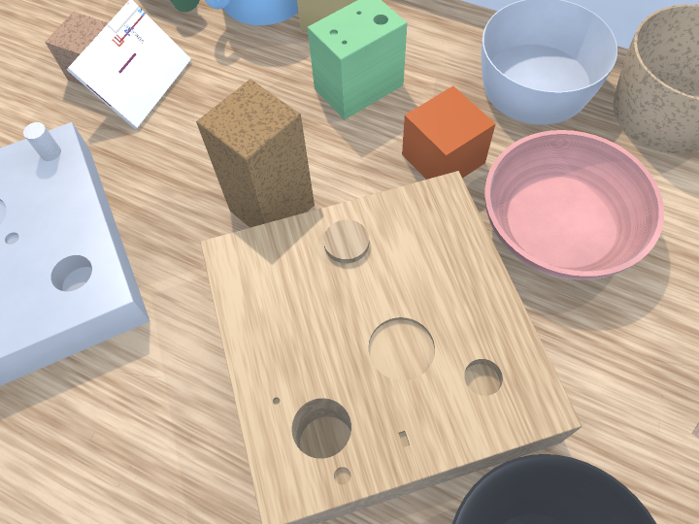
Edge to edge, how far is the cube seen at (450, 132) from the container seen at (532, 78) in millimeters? approximately 43 millimetres
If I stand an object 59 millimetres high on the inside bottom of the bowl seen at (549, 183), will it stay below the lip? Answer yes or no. no
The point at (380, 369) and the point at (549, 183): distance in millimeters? approximately 237 millimetres
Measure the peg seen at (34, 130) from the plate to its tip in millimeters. approximately 29 millimetres
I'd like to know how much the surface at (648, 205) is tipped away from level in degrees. approximately 68 deg
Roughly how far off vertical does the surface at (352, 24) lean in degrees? approximately 90 deg
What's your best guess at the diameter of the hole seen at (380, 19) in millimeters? approximately 13 millimetres
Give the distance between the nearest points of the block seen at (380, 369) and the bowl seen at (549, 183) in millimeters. approximately 12 millimetres
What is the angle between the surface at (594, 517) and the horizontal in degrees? approximately 54 deg
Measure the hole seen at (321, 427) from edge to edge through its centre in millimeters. approximately 38 millimetres
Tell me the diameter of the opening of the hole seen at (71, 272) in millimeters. approximately 31 millimetres
